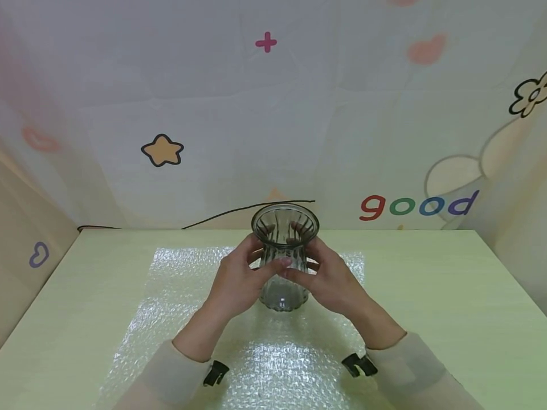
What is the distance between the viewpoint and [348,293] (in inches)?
15.71

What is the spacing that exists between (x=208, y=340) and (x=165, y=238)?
1.465 feet

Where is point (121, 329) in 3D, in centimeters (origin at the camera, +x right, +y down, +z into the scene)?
(-28.8, 26.3, 52.8)

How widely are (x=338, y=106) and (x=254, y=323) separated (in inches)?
19.10

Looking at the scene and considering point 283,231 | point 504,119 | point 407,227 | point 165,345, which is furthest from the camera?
point 407,227

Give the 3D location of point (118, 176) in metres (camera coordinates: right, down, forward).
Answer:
(-0.350, -0.073, 0.630)

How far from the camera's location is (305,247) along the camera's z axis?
0.462 metres

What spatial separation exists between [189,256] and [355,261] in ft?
1.211

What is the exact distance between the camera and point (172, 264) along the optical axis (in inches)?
25.14

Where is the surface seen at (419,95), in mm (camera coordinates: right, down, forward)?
(262, -220, 558)

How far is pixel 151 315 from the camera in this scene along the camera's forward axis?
0.544 m

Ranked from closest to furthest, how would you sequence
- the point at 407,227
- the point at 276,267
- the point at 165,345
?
1. the point at 165,345
2. the point at 276,267
3. the point at 407,227

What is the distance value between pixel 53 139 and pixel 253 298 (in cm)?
52.9

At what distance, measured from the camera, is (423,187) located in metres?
0.695

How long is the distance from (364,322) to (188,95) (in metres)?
0.508

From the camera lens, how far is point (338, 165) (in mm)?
653

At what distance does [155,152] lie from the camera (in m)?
0.602

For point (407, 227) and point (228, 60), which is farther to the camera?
point (407, 227)

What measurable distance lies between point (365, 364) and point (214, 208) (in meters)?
0.479

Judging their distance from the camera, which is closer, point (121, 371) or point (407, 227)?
point (121, 371)

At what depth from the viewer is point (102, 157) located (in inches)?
23.35

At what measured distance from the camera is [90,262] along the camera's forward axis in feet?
2.153

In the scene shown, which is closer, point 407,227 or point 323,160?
point 323,160
